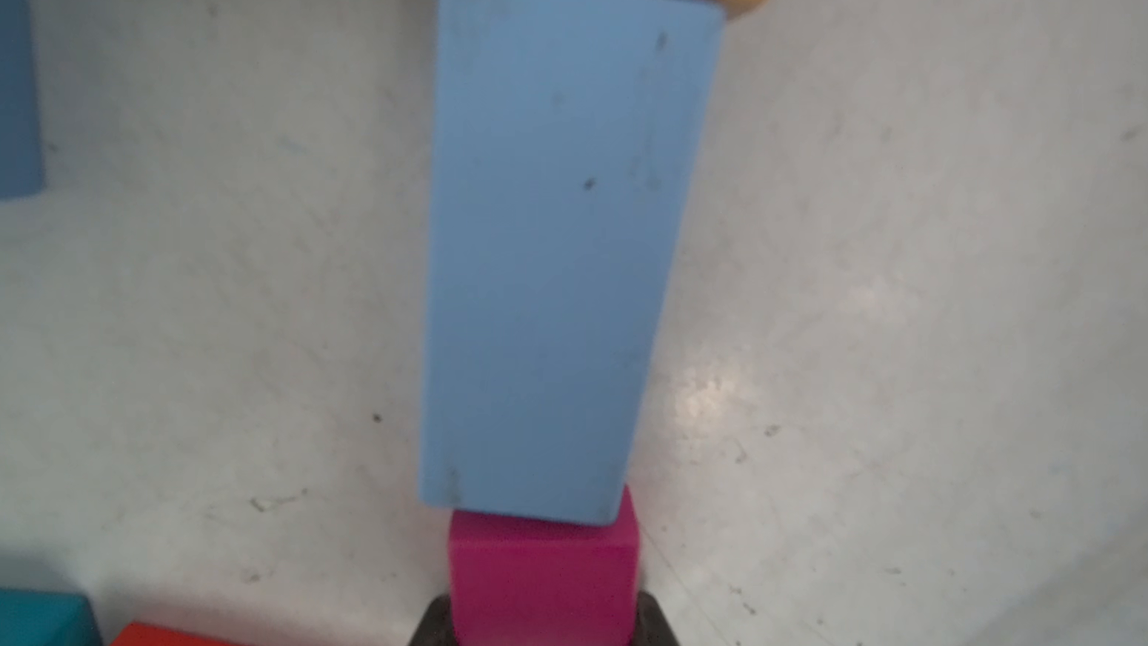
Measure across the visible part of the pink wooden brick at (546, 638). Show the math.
Actual size ≈ 2.6 cm
Opposite edges: (458, 638), (629, 638)
Apparent size = 629 - 458 = 171 px
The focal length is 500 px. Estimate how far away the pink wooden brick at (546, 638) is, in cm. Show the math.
Depth = focal length × actual size / apparent size = 500 × 2.6 / 171 = 7.6 cm
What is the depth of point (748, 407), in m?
0.08
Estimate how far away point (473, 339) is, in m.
0.06
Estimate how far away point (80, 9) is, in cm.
6.1
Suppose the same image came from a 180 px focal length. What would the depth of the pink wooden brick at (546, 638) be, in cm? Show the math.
Depth = focal length × actual size / apparent size = 180 × 2.6 / 171 = 2.7 cm
